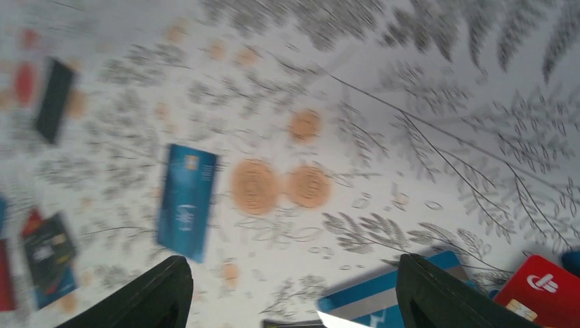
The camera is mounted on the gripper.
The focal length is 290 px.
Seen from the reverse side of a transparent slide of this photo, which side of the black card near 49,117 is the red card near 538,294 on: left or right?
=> left
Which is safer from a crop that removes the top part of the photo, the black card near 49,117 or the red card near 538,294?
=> the red card
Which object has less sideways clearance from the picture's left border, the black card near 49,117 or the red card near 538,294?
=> the black card
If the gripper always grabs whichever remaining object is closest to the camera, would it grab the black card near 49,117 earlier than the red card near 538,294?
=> no
